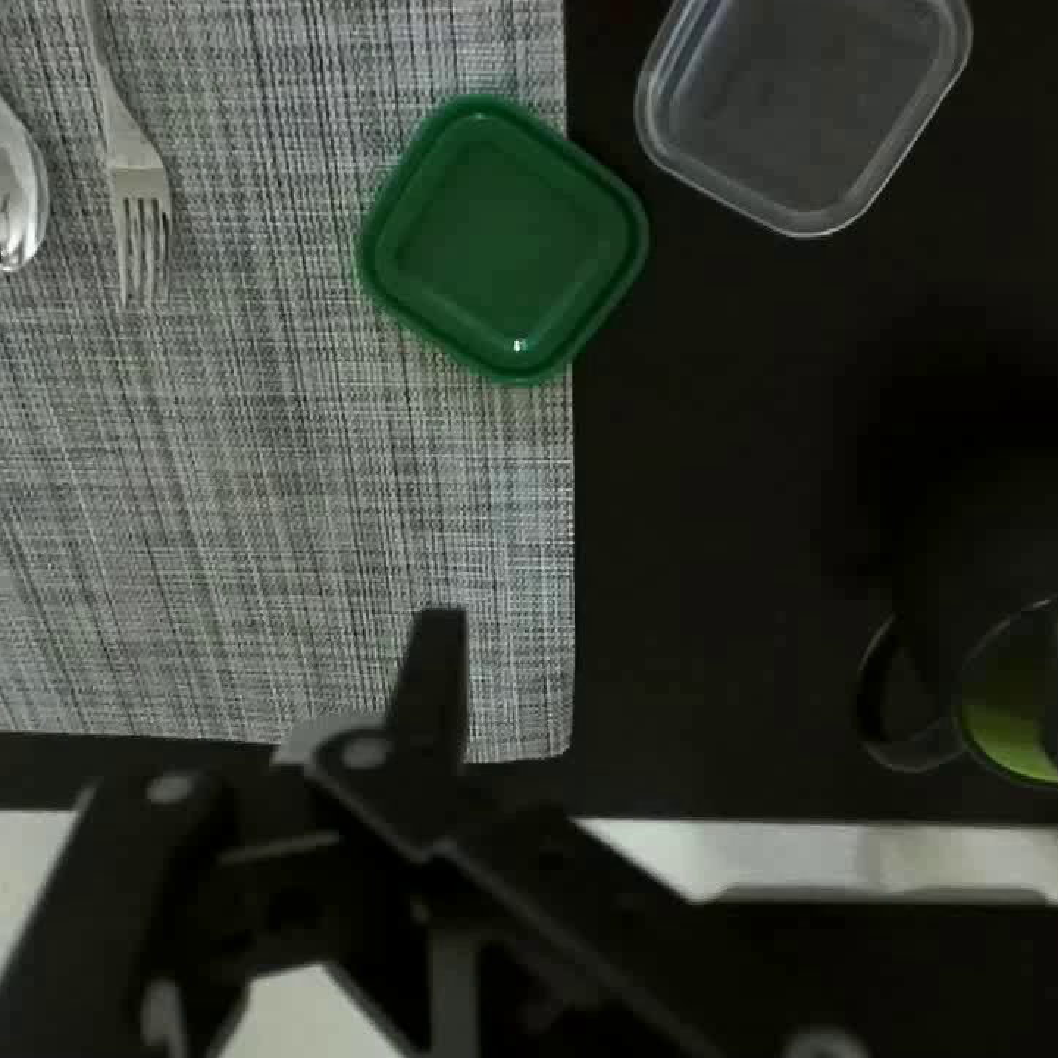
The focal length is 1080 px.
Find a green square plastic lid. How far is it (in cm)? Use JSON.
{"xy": [503, 244], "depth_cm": 39.1}
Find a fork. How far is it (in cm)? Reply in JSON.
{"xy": [137, 174], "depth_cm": 39.0}
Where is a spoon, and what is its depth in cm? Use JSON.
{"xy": [0, 174], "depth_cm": 38.7}
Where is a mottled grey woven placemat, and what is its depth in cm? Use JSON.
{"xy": [163, 497], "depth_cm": 46.8}
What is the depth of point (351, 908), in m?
0.12
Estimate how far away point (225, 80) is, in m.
0.37
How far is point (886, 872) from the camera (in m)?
0.54
